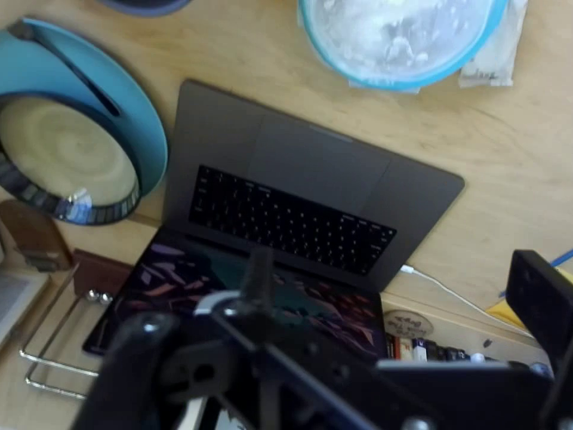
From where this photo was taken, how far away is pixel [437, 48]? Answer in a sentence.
Judging by eye, pixel [437, 48] is 14.4 in from the camera.
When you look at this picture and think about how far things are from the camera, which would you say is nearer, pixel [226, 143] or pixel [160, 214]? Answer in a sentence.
Pixel [226, 143] and pixel [160, 214] differ in depth, and the closer of them is pixel [226, 143].
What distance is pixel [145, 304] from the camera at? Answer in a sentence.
In this image, the depth of pixel [145, 304] is roughly 20.7 in.
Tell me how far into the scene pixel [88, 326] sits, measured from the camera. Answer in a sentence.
The z-distance from the camera to pixel [88, 326] is 30.3 in.
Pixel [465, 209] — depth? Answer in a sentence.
The distance between the lens and pixel [465, 209] is 22.2 in.
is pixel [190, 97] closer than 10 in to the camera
No
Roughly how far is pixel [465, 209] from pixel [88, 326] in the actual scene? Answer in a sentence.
The distance from pixel [465, 209] to pixel [88, 326] is 25.3 in.
